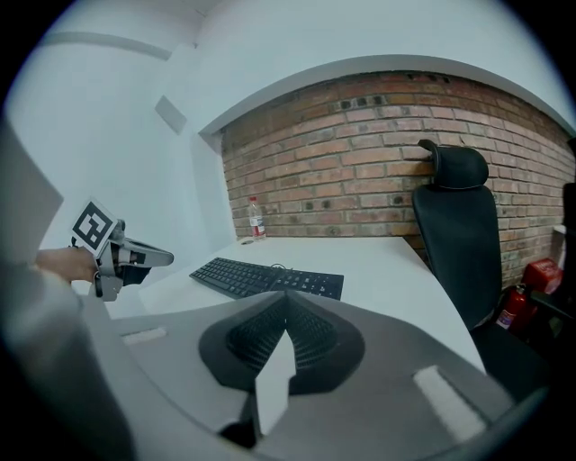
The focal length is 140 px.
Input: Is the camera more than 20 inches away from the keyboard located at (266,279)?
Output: no
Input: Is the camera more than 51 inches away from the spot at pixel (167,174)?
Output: no
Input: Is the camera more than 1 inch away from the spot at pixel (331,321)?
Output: yes
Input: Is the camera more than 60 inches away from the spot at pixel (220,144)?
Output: no
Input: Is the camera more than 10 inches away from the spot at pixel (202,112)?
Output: yes
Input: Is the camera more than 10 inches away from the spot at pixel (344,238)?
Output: yes
